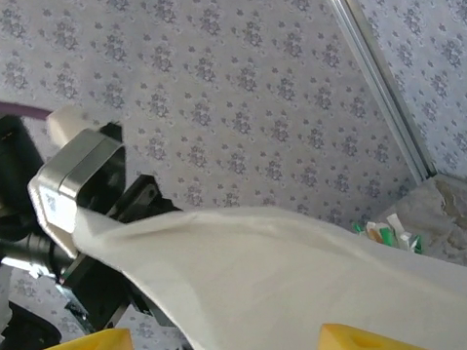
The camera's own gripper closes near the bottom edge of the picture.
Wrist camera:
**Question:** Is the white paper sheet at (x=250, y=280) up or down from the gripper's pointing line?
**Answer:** down

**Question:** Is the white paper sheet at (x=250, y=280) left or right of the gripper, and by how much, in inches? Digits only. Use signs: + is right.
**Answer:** 0.5

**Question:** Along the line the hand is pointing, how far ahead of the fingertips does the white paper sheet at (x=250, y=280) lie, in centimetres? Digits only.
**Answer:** 7.2

